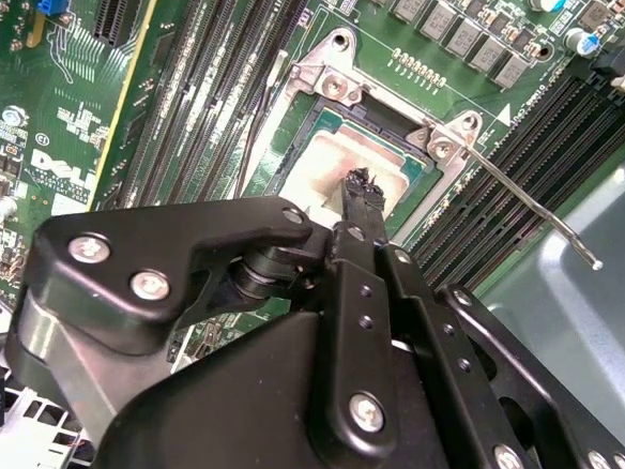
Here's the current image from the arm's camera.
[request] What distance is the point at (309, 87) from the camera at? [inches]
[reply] 5.8 in
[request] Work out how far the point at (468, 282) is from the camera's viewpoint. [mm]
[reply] 195 mm
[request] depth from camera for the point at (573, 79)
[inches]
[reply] 5.5 in
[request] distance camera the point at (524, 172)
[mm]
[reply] 162 mm
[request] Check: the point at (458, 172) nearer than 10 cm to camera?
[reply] no
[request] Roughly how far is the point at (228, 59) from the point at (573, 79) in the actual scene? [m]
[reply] 0.118 m
